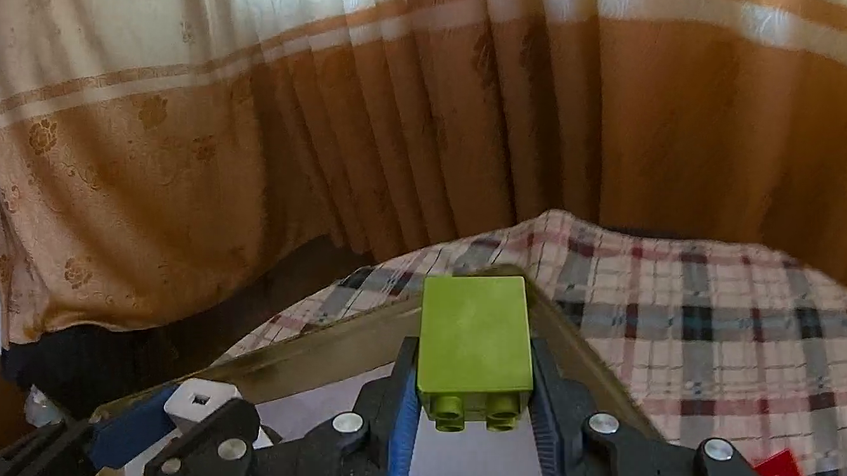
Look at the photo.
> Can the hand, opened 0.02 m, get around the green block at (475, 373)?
no
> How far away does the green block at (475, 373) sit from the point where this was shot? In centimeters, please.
10.1 cm
